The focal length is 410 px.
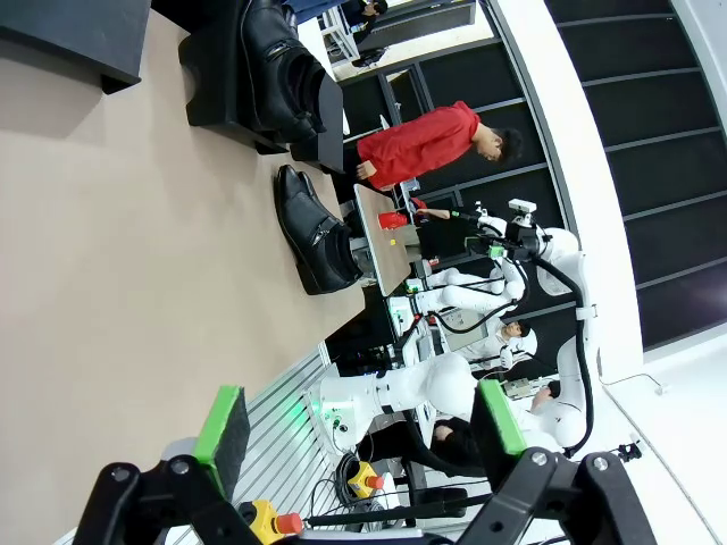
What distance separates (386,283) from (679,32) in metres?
4.790

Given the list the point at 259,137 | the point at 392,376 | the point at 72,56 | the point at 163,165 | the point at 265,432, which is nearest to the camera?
the point at 72,56

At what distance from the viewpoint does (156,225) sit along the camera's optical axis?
43.2cm

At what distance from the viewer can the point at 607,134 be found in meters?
3.671

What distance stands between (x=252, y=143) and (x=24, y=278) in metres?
0.538

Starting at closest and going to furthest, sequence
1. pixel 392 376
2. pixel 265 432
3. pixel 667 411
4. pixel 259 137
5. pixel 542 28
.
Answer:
pixel 259 137
pixel 265 432
pixel 392 376
pixel 667 411
pixel 542 28

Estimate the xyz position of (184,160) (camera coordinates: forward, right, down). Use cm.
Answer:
(51.0, -24.2, -16.1)

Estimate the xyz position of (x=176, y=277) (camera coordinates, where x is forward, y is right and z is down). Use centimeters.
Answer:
(45.1, -21.9, -0.1)

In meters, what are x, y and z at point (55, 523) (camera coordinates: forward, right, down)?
(0.210, -0.236, 0.188)

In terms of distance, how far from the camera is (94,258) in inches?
13.15

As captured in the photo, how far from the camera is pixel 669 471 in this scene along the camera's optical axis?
223.1 centimetres

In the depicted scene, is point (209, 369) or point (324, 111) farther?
point (324, 111)

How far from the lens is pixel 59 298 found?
28.4 centimetres

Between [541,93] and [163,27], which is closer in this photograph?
[163,27]

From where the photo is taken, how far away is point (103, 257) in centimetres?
34.6

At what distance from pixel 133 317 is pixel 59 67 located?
274 millimetres

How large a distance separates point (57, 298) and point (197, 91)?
0.390m

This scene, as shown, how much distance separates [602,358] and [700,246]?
1.753 metres

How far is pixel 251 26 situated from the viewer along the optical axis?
532mm

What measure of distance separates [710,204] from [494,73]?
292.0 centimetres

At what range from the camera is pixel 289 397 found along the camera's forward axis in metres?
0.923

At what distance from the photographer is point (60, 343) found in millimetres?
276
